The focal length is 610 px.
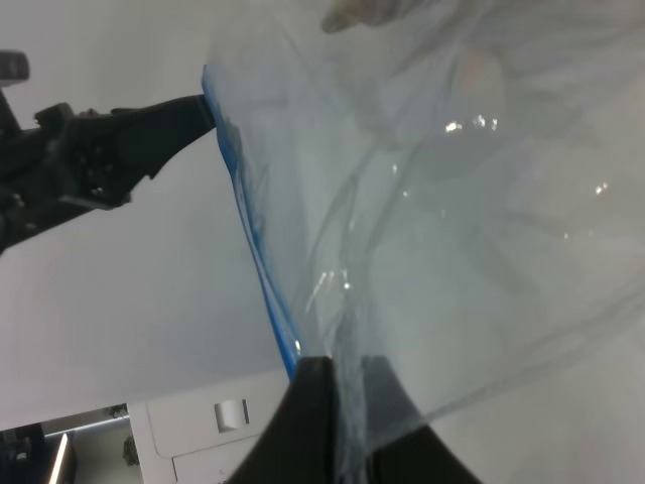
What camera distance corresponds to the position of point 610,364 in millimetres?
298

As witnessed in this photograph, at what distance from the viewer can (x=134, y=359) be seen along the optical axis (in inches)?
19.90
